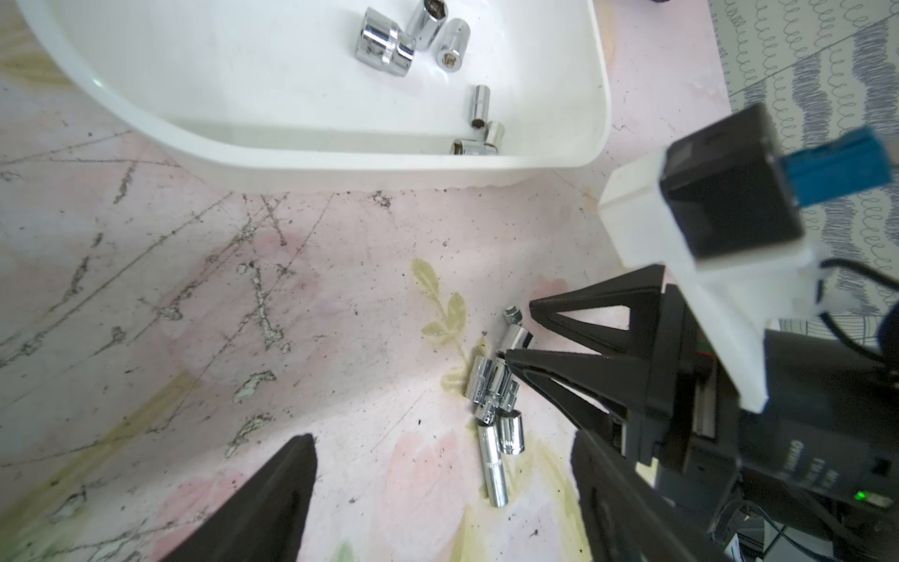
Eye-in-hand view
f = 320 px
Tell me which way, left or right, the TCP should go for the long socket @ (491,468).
Right

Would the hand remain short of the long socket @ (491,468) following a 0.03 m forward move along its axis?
Yes

